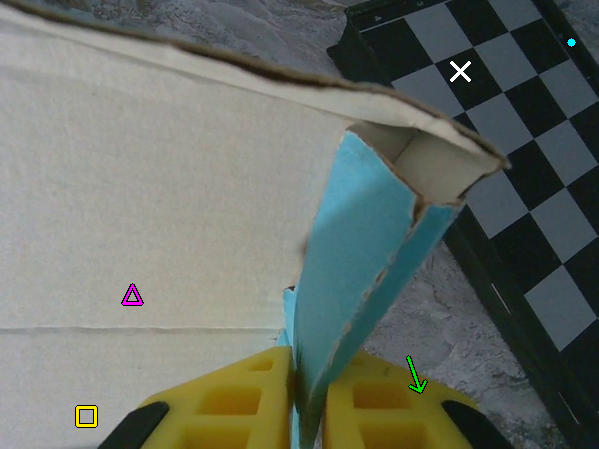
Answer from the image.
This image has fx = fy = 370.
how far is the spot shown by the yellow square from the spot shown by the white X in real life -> Around 30.9 cm.
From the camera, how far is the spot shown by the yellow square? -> Around 18.2 cm.
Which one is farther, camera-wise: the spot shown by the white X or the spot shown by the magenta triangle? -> The spot shown by the white X.
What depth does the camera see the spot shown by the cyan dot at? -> Around 28.8 cm.
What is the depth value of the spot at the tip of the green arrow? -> Around 6.7 cm.
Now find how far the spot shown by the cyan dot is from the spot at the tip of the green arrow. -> Around 34.2 cm.
